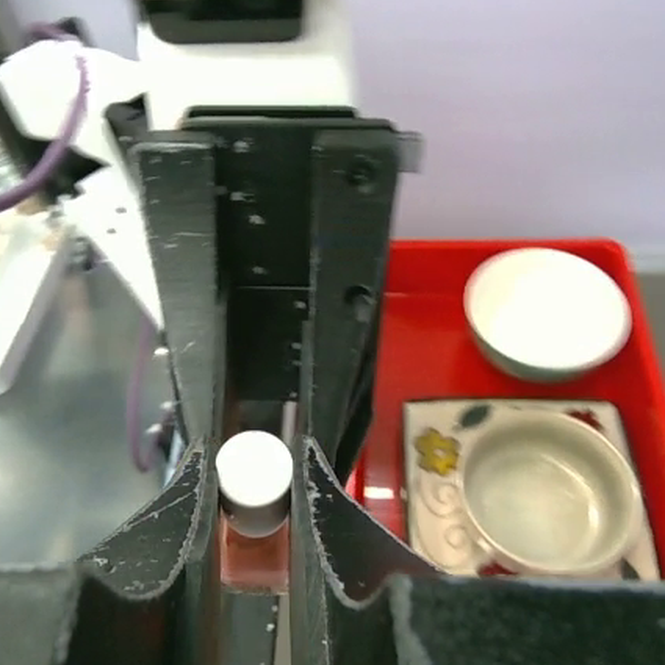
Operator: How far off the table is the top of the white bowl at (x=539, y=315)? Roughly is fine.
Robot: 8 cm
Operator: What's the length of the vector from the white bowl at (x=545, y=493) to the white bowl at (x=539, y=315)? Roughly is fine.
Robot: 18 cm
